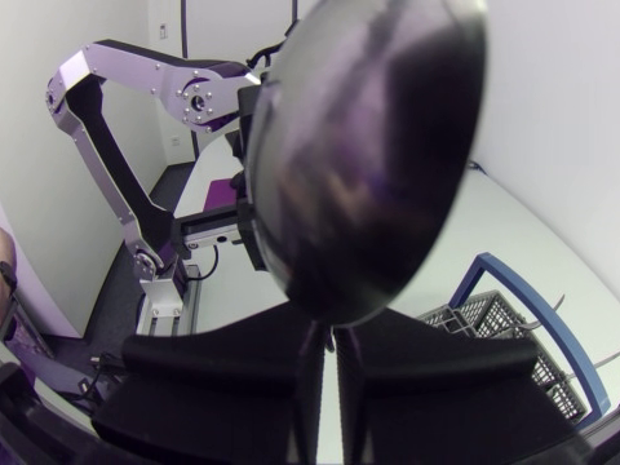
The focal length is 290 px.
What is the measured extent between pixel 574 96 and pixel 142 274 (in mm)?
995

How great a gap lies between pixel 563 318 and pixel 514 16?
2.806 feet

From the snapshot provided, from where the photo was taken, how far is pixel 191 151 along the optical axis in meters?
2.708

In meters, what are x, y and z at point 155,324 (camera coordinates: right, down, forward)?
(-0.241, 0.144, 0.396)

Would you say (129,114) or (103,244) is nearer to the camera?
(103,244)

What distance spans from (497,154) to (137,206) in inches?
39.49

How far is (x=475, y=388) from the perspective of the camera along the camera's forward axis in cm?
3.5

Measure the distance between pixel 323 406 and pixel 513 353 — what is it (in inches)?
14.38

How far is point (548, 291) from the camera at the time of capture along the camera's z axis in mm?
449

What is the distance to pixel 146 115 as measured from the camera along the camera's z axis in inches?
84.80

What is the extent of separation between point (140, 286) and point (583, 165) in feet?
6.471

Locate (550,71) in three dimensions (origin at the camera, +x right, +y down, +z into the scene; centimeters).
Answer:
(64.3, -43.1, 50.0)

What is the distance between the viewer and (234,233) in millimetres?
178

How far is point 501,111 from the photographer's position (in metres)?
0.748

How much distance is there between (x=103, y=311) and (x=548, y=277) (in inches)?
73.54

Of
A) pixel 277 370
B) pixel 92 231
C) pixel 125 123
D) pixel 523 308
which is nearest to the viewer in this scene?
pixel 277 370

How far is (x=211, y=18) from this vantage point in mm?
1973

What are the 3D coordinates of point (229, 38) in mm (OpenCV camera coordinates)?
(-751, -1691, 2110)

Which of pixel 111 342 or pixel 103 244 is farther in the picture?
pixel 103 244

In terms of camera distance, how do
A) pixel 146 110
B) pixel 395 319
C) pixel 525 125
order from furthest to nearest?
pixel 146 110 → pixel 525 125 → pixel 395 319

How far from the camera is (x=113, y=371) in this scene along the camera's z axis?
0.301 metres

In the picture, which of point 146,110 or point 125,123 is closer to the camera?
point 125,123

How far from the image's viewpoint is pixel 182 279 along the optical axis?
44.8 cm
